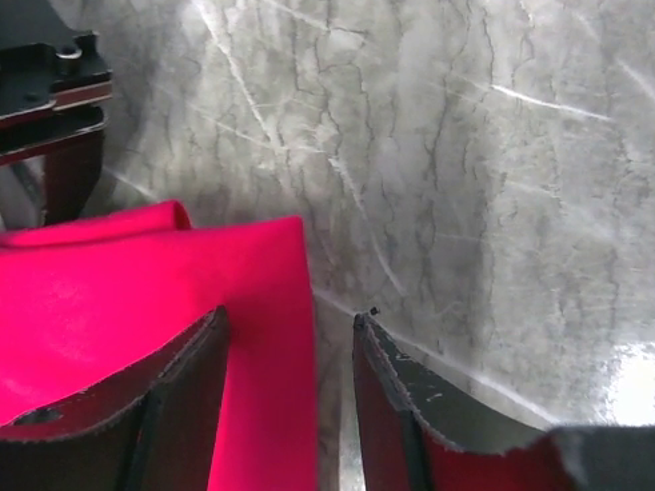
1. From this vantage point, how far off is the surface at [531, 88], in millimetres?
145
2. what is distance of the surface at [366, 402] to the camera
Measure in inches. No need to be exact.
4
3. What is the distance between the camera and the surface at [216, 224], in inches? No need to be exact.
7
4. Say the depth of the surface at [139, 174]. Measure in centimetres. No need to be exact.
18
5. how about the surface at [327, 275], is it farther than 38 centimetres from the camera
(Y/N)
N
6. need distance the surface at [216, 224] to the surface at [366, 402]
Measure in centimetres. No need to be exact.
9
